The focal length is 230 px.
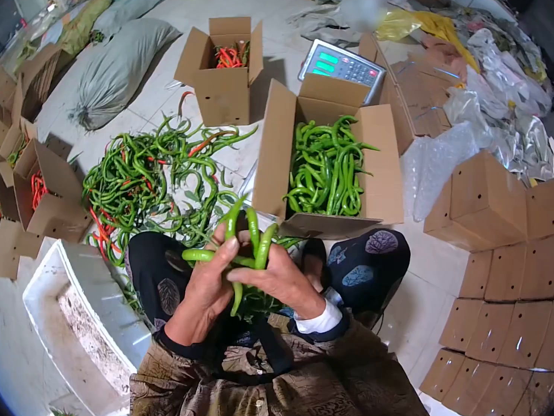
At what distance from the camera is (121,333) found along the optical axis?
0.525 metres

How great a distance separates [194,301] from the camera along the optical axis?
0.276 meters

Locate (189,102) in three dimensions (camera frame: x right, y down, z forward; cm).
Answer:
(-41.0, -48.0, 93.3)

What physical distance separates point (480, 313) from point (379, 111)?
93.3cm

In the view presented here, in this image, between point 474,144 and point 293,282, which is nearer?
point 293,282

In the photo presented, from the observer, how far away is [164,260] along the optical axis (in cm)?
37.3

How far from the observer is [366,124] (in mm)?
563

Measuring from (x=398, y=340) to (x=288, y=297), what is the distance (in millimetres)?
843

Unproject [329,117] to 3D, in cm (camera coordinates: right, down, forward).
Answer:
(15.9, -27.6, 65.6)

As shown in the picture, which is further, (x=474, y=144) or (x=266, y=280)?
(x=474, y=144)

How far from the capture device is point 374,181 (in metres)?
0.515

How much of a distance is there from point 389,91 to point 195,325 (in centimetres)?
73.1

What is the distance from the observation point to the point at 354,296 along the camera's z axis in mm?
406

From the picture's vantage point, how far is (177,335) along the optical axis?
280mm

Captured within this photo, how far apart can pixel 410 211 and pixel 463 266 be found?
1.494 feet

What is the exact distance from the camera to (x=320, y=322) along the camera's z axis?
30.9 centimetres

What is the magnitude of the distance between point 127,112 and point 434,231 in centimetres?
153.3

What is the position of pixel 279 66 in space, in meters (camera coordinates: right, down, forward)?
(0.002, -0.723, 1.028)

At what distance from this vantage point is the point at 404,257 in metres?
0.382

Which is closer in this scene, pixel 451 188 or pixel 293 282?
pixel 293 282

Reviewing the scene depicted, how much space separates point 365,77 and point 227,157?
0.581 m
